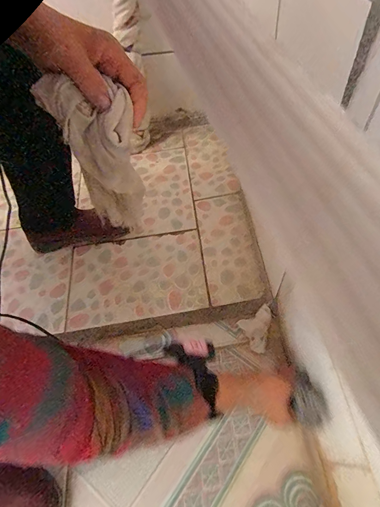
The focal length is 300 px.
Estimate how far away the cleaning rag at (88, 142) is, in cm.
35.4
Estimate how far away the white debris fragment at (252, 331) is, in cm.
59.2
